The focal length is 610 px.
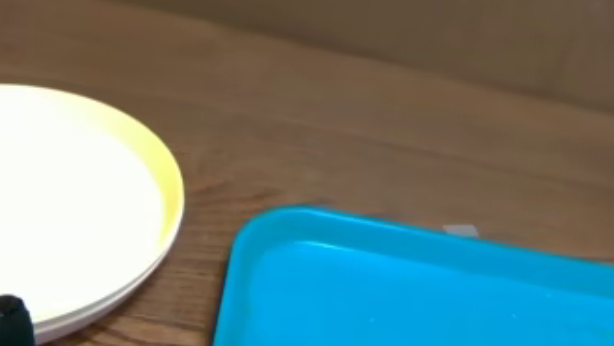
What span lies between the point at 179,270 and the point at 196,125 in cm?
14.4

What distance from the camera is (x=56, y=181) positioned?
352 millimetres

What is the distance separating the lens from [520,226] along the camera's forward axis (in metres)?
0.442

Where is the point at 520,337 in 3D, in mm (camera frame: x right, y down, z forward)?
(122, 93, 349)

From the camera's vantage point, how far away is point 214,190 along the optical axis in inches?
15.47

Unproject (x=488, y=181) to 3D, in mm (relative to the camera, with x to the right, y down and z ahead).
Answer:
(145, 6, 479)

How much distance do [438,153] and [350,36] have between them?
0.181 metres

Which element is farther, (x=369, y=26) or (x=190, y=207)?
(x=369, y=26)

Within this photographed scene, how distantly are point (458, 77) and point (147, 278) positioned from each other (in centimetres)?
42.9

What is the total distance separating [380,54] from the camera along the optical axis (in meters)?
0.624

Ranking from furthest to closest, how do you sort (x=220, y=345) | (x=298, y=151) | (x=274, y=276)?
(x=298, y=151), (x=274, y=276), (x=220, y=345)

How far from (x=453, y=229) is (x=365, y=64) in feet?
0.798

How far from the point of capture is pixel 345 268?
1.182 ft

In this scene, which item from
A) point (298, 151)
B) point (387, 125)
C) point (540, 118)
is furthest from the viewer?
point (540, 118)

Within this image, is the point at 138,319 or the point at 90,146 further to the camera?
the point at 90,146

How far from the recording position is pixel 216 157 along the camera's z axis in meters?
0.423

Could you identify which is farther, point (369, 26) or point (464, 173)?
point (369, 26)

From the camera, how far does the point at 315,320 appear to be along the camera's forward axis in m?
0.324

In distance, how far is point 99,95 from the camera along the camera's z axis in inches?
17.66

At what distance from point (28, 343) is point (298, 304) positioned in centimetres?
23.9

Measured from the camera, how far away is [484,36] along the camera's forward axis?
60.9 cm

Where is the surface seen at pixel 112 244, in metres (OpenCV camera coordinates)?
(-0.101, 0.037, 0.324)

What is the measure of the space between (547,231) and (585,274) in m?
0.057
